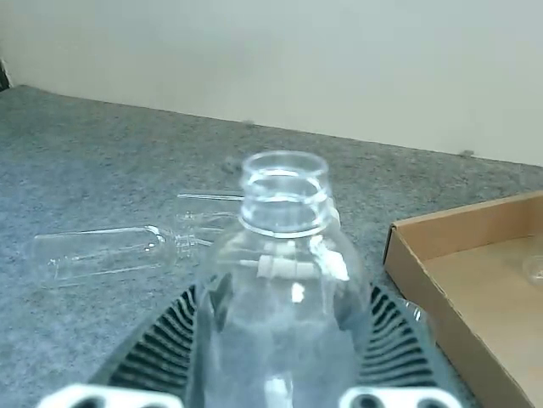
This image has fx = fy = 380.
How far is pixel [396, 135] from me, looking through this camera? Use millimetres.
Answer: Estimated at 453 mm.
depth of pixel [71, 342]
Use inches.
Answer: 9.6 in.
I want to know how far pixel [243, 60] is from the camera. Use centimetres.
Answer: 48.0 cm or so.
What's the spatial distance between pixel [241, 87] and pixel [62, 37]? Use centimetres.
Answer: They're about 30.2 cm apart.
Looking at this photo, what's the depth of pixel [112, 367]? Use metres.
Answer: Roughly 0.075 m from the viewpoint.
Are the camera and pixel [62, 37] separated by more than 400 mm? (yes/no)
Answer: Yes.
